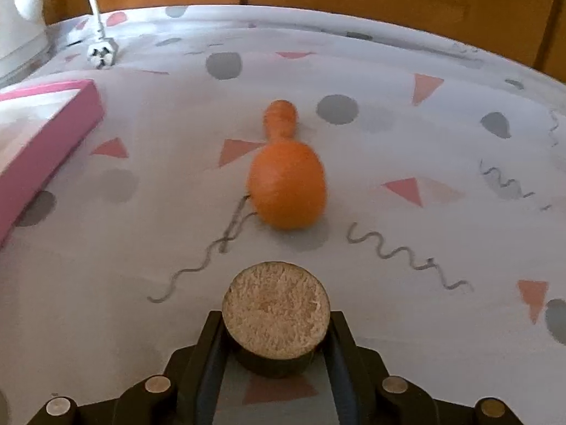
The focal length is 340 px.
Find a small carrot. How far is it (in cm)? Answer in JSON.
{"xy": [280, 119], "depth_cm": 20.1}
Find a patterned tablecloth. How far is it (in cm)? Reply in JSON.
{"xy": [529, 232], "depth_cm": 16.4}
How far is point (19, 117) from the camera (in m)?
0.228
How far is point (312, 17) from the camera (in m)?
0.329
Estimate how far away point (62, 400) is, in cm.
6.6
